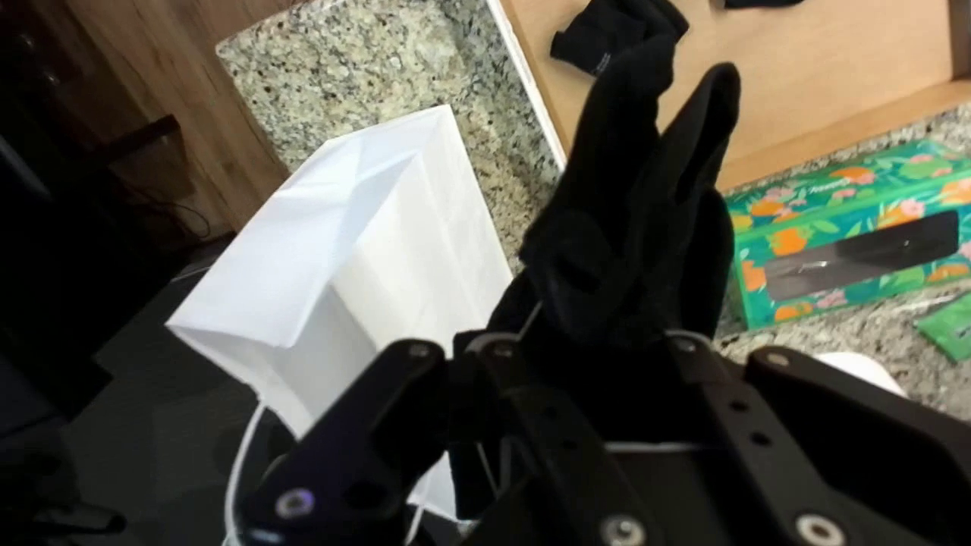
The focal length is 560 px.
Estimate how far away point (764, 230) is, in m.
0.551
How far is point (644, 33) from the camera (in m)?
0.524
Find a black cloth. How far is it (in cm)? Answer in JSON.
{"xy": [615, 23], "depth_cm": 51.6}
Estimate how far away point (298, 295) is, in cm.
36.9
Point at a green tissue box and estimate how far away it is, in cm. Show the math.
Pixel: (854, 232)
Endpoints: (838, 165), (872, 299)
Size in the image = √((872 − 838)² + (299 − 165)²) = 138 px
Physical size ≈ 14.3 cm
Distance from the camera = focal length × physical size / size in the image = 560 × 14.3 / 138 = 58.0 cm
